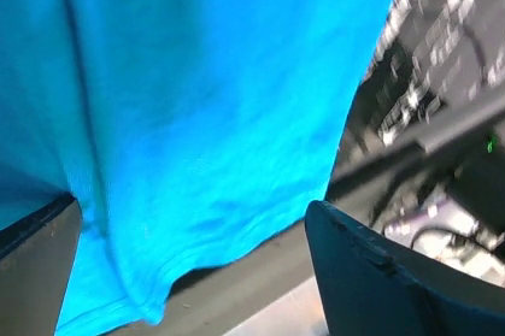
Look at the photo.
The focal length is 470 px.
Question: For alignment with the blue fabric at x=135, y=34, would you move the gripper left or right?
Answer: Left

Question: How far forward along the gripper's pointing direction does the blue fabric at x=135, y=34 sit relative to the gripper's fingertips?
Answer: About 1.4 centimeters

